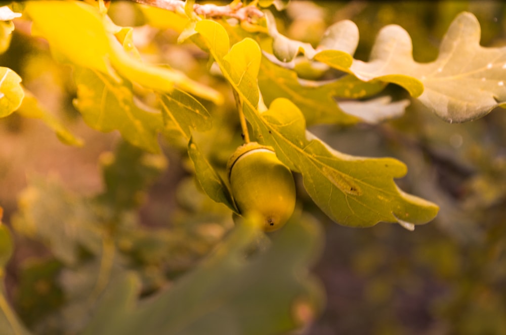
**Of the green oak leaf at (x=311, y=156) and the small leaf at (x=116, y=109), which one is farther from the camera?**
Looks like the small leaf.

**Of the acorn cap and point (x=310, y=110), which one is farther from the camera?**
Looks like point (x=310, y=110).

**Is the camera more than 80 millimeters away from the acorn at (x=262, y=184)? (yes/no)**
Yes

**how far is it the small leaf at (x=116, y=109) to the acorn at (x=262, y=184)
Report lengths in millimeters. Roughly is fine.**
Estimated: 56 millimeters.

